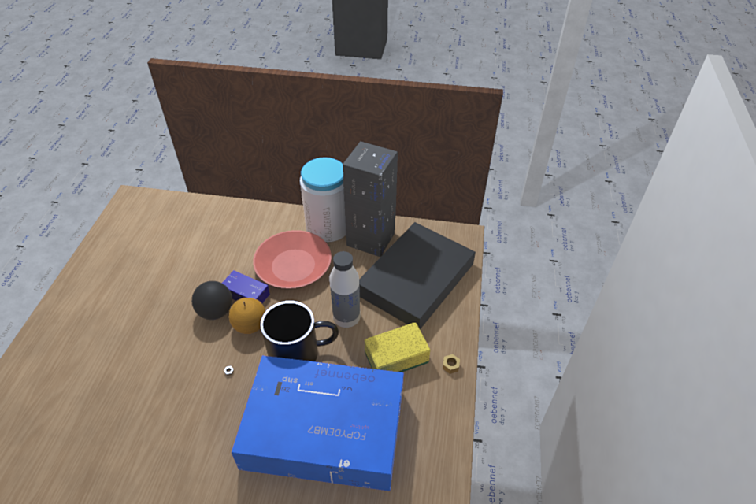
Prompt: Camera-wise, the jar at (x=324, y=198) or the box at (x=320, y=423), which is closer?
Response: the box

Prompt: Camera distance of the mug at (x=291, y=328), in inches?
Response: 38.3 inches

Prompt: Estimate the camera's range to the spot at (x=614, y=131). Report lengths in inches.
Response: 107.7 inches

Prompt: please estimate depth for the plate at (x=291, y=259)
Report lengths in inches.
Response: 43.2 inches

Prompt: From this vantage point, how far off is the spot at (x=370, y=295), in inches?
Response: 40.0 inches

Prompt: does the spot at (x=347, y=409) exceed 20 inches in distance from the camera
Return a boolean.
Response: true

